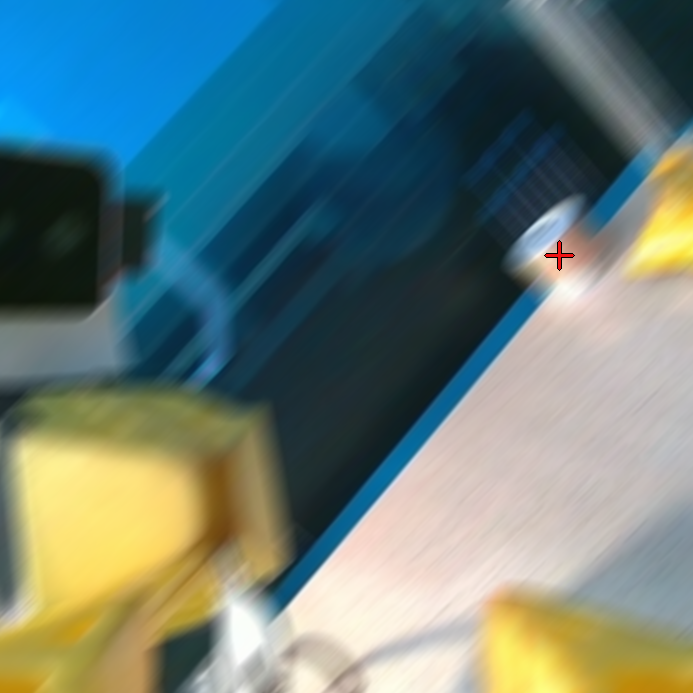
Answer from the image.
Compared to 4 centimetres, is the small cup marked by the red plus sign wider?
yes

